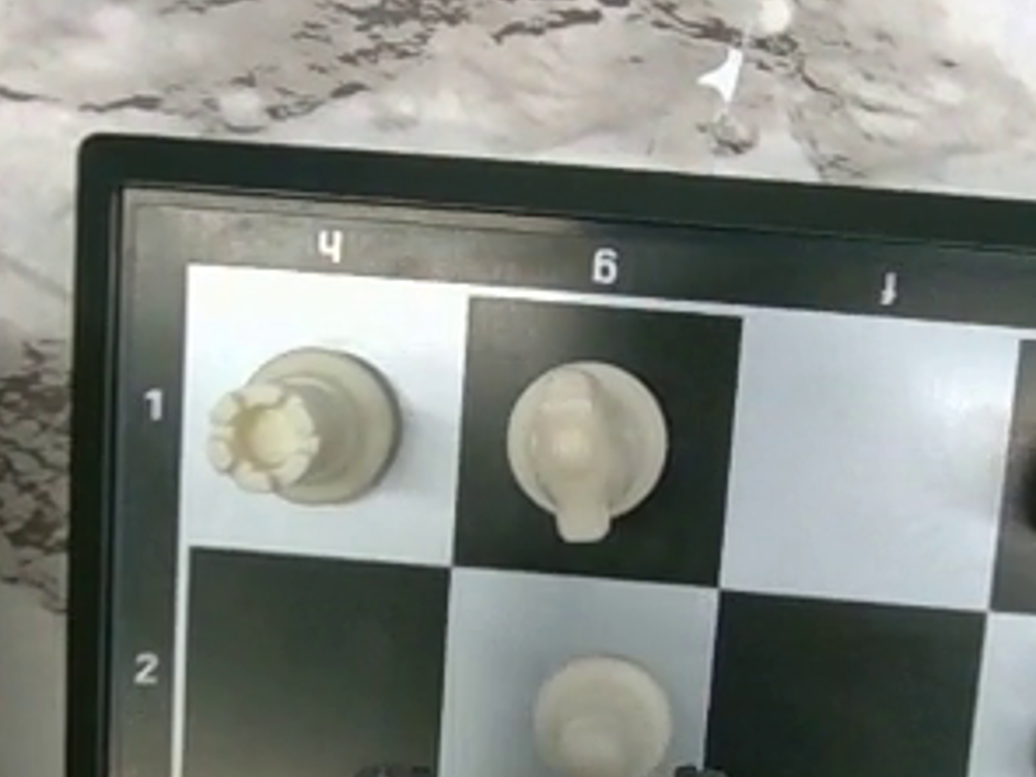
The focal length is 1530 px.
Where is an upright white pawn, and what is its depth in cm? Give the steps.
Location: (603, 719)
Endpoints: (538, 737), (669, 715)
Apparent size = √((669 − 538)² + (737 − 715)²) = 133 px
True size ≈ 1.6 cm
Distance = focal length × true size / apparent size = 1530 × 1.6 / 133 = 18.4 cm
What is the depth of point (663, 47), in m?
0.186
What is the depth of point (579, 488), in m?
0.149
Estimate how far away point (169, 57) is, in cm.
18.8
